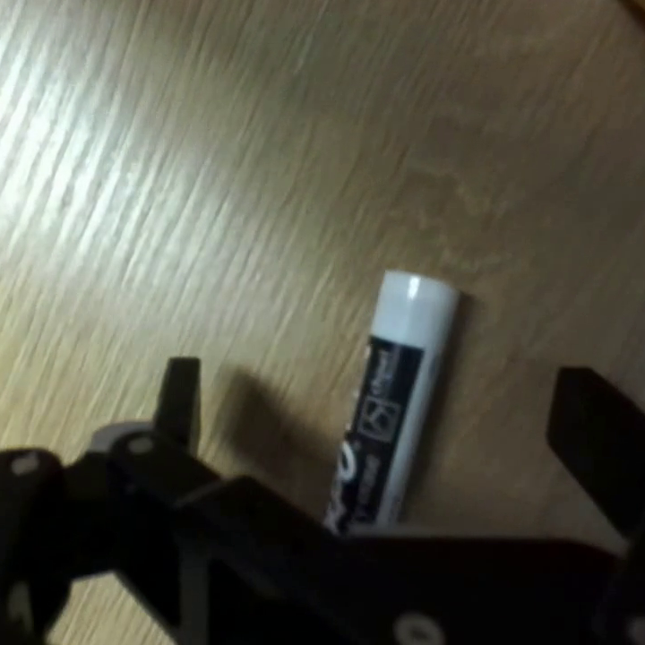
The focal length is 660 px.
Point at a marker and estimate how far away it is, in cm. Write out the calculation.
Location: (416, 310)
Endpoints: (356, 525), (424, 277)
Size in the image = sqrt((424 - 356)^2 + (525 - 277)^2) = 257 px
True size: about 6.7 cm
Distance from the camera = focal length * true size / size in the image = 660 * 6.7 / 257 = 17.2 cm
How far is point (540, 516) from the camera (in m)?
0.17
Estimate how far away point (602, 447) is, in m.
0.14
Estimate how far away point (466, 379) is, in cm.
17.4
